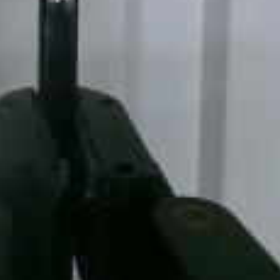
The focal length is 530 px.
Is the point at (35, 130) less than 20 cm out from the lens? Reply YES or NO.

YES

quick check: the point at (57, 93) or the point at (215, 220) closer to cam?

The point at (215, 220) is closer.

The point at (64, 20) is less than 4 cm from camera, true? Reply YES or NO.

NO

What is the depth value of the point at (188, 205) in cm?

It's 8.2 cm away.

